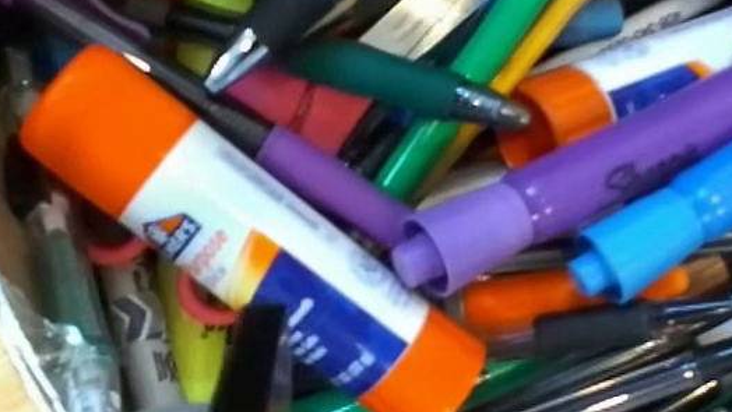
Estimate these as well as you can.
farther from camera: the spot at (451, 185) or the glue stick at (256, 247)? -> the spot at (451, 185)
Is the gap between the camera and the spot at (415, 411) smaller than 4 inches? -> nope
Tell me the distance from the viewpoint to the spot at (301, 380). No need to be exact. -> around 9 inches
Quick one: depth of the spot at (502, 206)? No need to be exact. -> around 8 inches
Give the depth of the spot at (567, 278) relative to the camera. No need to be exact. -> around 9 inches
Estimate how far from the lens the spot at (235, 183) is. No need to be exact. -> around 8 inches
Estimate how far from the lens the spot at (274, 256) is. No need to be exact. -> around 8 inches
